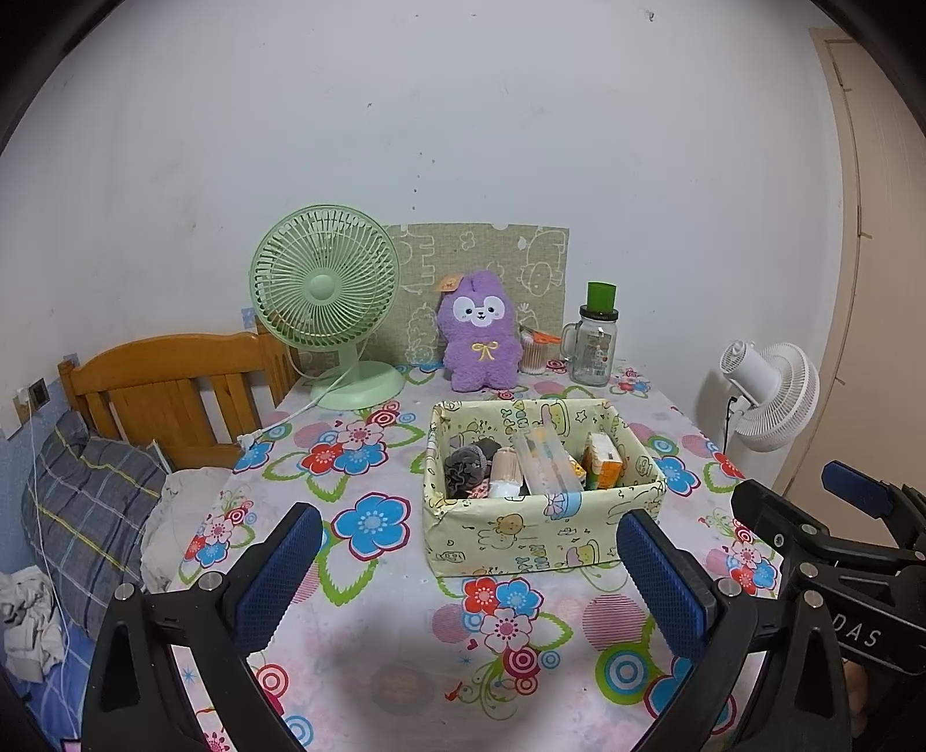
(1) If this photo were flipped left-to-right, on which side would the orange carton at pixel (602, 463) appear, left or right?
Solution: left
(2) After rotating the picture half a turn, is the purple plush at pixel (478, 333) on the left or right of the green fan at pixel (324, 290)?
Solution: left
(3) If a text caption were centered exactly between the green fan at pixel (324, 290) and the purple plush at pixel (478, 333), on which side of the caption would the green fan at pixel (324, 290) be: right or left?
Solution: left
